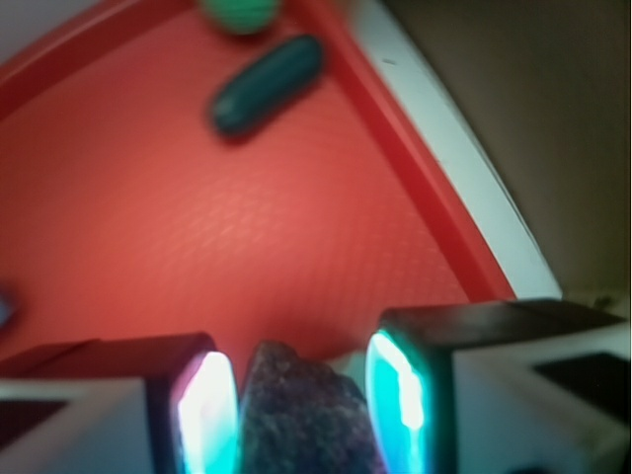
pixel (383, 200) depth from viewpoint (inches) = 7.6
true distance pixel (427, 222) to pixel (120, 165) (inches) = 7.1
